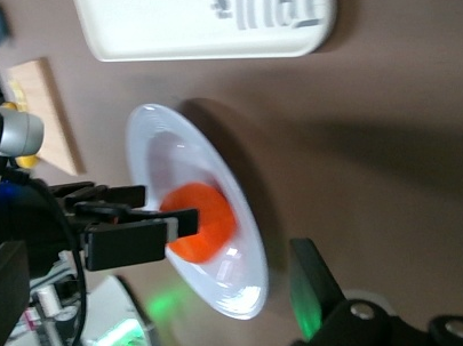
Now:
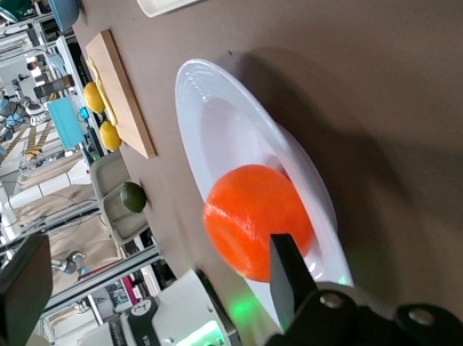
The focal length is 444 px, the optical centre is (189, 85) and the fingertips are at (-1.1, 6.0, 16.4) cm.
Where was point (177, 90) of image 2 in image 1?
[130, 124]
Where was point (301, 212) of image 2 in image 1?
[230, 217]
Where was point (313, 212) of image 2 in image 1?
[240, 217]
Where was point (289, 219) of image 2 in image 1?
[221, 222]
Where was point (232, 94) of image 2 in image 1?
[184, 131]
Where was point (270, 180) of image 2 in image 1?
[208, 192]
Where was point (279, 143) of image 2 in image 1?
[220, 167]
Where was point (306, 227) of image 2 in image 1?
[233, 227]
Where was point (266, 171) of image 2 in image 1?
[205, 186]
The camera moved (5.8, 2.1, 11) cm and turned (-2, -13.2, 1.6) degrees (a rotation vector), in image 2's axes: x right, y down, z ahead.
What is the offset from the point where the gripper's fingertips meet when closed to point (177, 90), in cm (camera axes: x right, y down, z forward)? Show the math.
Same point in image 1: (130, 124)
Lens distortion: small
Corrected for the turn = (130, 124) rotated by (2, 13.2, -1.6) degrees = (234, 108)
Disparity in x = 234 - 177 = 57 px
Pixels from centre = 234 - 189 = 45 px
Depth = (focal length · move right - pixels from centre · move ahead) / disparity = (444 · 5.8 - 45 · 11) / 57 = (2575.2 - 495) / 57 = 2080.2 / 57 = 36.5 cm
Right of the camera = (x - centre x) · depth / focal length = (177 - 189) · 36.5 / 444 = -1.0 cm
Down from the camera = (y - centre y) · depth / focal length = (90 - 85) · 36.5 / 444 = 0.4 cm
Offset = (right, down, depth) - fingertips = (-1.0, 0.4, 36.5) - (-1.1, 6.0, 16.4) = (0.1, -5.6, 20.1) cm
Between the fingers? no
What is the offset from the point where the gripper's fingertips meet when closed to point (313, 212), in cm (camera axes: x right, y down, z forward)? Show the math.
Same point in image 1: (240, 217)
Lens distortion: small
Corrected for the turn = (240, 217) rotated by (2, 13.2, -1.6) degrees = (351, 204)
Disparity in x = 351 - 313 = 38 px
Pixels from centre = 351 - 189 = 162 px
Depth = (focal length · move right - pixels from centre · move ahead) / disparity = (444 · 5.8 - 162 · 11) / 38 = (2575.2 - 1782) / 38 = 793.2 / 38 = 20.9 cm
Right of the camera = (x - centre x) · depth / focal length = (313 - 189) · 20.9 / 444 = 5.8 cm
Down from the camera = (y - centre y) · depth / focal length = (212 - 85) · 20.9 / 444 = 6.0 cm
Offset = (right, down, depth) - fingertips = (5.8, 6.0, 20.9) - (-1.1, 6.0, 16.4) = (6.9, 0.0, 4.5) cm
Between the fingers? no
